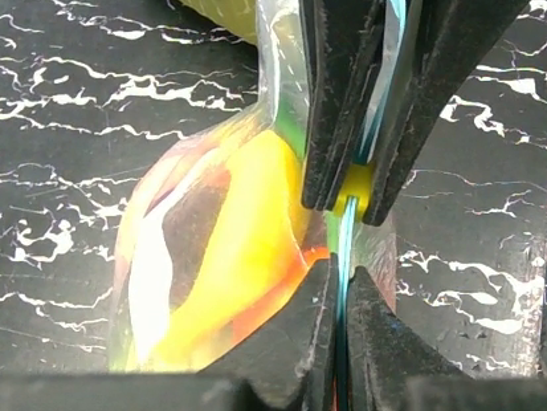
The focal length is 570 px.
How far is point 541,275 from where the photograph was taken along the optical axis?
0.334 m

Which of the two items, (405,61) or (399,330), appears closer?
(399,330)

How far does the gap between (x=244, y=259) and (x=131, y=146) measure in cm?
27.0

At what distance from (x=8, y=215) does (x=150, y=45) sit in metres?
0.167

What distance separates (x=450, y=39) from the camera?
0.105m

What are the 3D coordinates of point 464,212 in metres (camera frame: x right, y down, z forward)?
(0.125, 0.005, 0.362)

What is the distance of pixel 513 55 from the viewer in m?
0.408

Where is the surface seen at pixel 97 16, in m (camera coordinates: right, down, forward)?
(-0.144, -0.157, 0.498)

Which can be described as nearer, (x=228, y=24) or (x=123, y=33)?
(x=228, y=24)

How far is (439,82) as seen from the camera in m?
0.112

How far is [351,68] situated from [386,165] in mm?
26

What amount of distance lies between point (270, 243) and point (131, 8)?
1.236 ft

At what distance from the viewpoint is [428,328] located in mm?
333

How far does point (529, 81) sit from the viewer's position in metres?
0.396

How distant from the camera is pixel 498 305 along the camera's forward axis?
1.087 ft

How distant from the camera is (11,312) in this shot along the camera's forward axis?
39.0 centimetres

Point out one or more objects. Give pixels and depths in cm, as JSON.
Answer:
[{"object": "teal zipper", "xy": [342, 239], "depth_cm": 13.9}]

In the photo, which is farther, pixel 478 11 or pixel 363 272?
pixel 363 272
